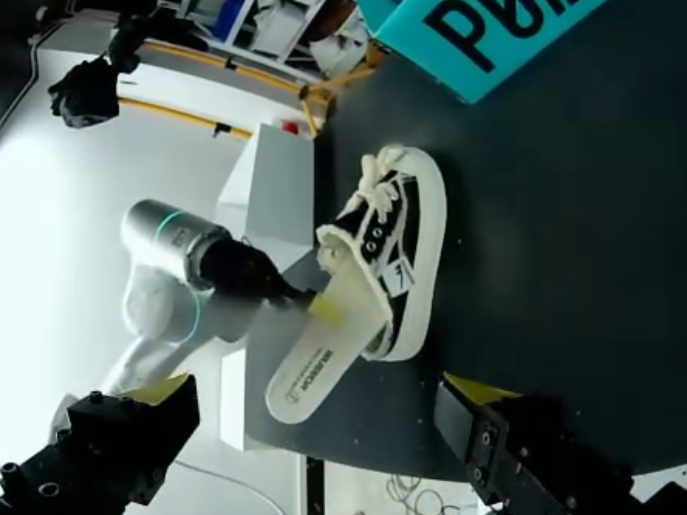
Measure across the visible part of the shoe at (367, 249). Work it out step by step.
True size ≈ 13.4 cm
Edges: (319, 241), (438, 261)
Size in the image = √((438 - 319)² + (261 - 241)²) = 121 px
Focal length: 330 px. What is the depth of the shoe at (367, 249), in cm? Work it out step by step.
Distance from the camera = focal length · true size / size in the image = 330 · 13.4 / 121 = 36.5 cm
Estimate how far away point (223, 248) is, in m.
0.394
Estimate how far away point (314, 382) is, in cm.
32.6
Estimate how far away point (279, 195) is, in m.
0.638
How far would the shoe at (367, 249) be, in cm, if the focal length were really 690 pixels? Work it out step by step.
Distance from the camera = focal length · true size / size in the image = 690 · 13.4 / 121 = 76.4 cm
